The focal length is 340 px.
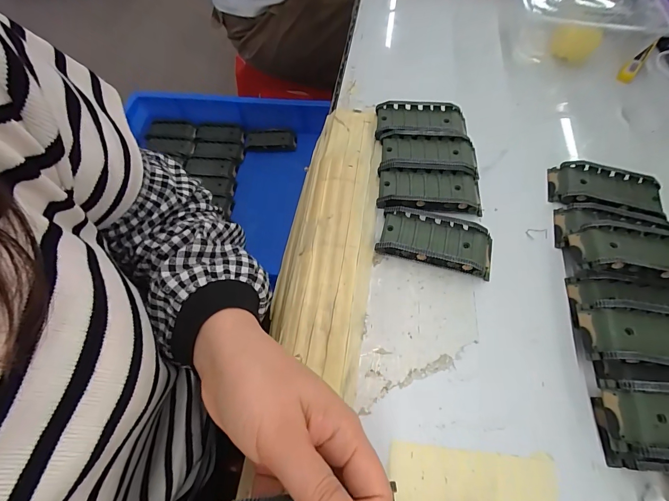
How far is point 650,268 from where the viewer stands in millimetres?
260

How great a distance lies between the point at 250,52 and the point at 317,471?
87.0cm

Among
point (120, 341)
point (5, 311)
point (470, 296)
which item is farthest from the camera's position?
point (470, 296)

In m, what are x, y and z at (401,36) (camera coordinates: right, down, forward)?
(0.102, -0.326, 0.521)

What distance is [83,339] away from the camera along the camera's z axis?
6.49 inches

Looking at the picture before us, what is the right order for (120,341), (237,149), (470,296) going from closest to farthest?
(120,341), (470,296), (237,149)

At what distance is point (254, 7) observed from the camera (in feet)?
2.339

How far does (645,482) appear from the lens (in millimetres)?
223

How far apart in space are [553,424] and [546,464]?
0.027 m

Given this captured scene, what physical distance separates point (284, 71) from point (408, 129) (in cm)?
61.7

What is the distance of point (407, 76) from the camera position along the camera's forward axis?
558mm

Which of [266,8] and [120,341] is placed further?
[266,8]

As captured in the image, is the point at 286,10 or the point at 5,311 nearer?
the point at 5,311

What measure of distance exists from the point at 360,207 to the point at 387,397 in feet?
0.533

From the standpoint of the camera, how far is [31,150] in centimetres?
16.1

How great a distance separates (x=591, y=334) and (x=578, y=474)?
0.095 metres

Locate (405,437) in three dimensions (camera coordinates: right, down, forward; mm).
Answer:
(49, 128, 235)

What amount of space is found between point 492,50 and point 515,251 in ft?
1.075

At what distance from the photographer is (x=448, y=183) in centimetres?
32.1

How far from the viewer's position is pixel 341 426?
179 millimetres

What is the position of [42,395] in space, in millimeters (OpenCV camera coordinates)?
(-130, 65, 152)

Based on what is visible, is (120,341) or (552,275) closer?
(120,341)

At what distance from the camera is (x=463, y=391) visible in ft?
0.815
